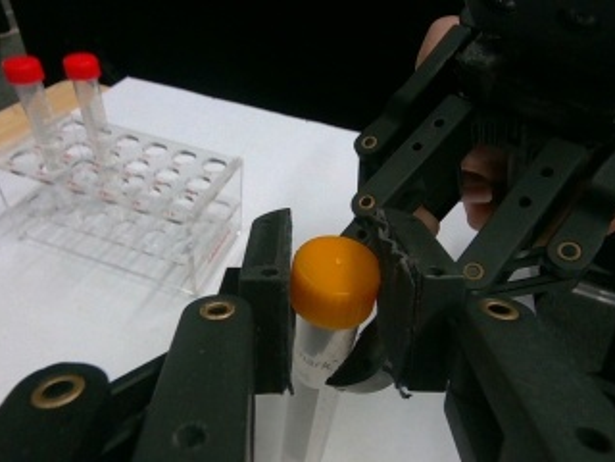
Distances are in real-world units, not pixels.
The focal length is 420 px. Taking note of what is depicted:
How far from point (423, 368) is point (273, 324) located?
0.096ft

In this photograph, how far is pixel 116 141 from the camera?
30.6 cm

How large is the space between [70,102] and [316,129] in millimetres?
314

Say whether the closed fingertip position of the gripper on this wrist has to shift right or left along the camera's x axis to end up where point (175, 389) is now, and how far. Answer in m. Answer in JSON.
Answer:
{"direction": "left", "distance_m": 0.023}

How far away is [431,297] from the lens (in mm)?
73

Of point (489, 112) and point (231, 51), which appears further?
point (231, 51)

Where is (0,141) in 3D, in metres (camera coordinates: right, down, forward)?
(-0.335, -0.098, 0.442)

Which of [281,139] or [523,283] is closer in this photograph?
[523,283]

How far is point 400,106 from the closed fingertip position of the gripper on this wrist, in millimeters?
66

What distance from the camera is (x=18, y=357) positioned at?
0.804ft

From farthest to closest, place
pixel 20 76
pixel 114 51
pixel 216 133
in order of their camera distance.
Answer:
pixel 114 51
pixel 216 133
pixel 20 76

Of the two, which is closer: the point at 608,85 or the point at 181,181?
the point at 608,85

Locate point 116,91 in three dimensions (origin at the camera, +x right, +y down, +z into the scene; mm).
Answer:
(-240, -175, 514)

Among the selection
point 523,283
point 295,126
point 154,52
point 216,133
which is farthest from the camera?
point 154,52

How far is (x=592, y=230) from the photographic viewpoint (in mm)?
108

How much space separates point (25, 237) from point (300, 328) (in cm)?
31.2

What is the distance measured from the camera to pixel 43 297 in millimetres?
278

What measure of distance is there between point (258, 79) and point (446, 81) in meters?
0.877

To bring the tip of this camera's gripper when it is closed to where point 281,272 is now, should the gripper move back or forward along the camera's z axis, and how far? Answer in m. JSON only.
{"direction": "back", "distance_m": 0.036}

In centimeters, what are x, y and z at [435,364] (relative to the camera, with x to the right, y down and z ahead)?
(2.4, 2.5, 7.8)

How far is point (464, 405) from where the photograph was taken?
7.1 centimetres

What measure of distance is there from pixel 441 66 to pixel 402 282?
0.097 m

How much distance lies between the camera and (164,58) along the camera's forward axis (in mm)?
1080

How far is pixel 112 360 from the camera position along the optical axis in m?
0.251

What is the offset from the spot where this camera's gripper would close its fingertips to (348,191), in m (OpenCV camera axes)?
(0.034, -0.046, 0.298)

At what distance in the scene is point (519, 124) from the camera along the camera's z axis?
5.20 inches

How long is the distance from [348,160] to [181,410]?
42.0 centimetres
